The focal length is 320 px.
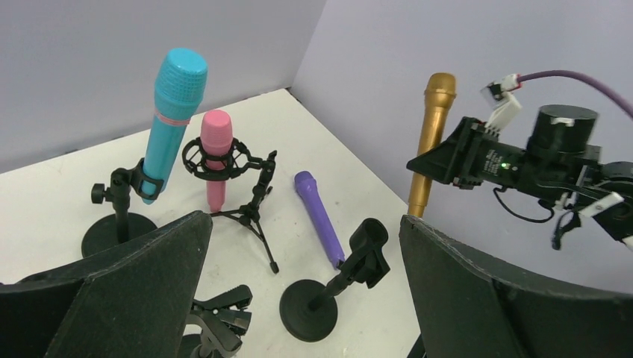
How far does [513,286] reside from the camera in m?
0.07

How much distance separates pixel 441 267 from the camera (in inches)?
3.91

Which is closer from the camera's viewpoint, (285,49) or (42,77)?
(42,77)

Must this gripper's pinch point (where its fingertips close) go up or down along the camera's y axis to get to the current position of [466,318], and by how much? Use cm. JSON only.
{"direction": "down", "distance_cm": 1.8}

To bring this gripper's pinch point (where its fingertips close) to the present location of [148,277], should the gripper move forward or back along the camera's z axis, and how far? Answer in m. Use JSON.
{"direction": "back", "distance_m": 0.054}

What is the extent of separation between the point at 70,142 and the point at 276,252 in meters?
0.44

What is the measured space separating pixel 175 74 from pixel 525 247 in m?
0.84

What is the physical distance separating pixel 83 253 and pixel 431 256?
1.844ft

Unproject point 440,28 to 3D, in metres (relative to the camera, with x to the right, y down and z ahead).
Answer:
(0.275, -0.336, 0.698)

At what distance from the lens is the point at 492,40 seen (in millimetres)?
647

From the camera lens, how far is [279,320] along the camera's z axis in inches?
22.19

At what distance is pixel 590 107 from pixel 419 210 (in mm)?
395

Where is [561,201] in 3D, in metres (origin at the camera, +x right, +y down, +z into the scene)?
(0.296, 0.021, 0.382)

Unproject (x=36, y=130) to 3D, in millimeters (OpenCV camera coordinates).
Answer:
(-468, -89, 537)

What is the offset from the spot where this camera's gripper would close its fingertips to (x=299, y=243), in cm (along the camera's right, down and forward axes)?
(-2.6, 10.9, 52.6)

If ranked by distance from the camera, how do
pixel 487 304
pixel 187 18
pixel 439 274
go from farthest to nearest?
pixel 187 18 > pixel 439 274 > pixel 487 304

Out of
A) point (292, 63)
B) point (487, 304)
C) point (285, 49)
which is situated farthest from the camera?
point (292, 63)

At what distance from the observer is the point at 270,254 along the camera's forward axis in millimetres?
609

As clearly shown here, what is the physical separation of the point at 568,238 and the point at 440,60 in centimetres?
48.6

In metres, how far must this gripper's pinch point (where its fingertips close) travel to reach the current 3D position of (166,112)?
0.23

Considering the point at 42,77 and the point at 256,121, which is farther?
the point at 256,121

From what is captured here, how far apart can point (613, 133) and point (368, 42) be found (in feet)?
1.77

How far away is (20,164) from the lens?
1.833ft

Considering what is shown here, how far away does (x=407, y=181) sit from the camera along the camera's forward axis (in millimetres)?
905

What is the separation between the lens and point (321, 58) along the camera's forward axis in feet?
3.03

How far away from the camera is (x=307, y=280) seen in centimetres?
61.5

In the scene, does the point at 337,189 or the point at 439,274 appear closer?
the point at 439,274
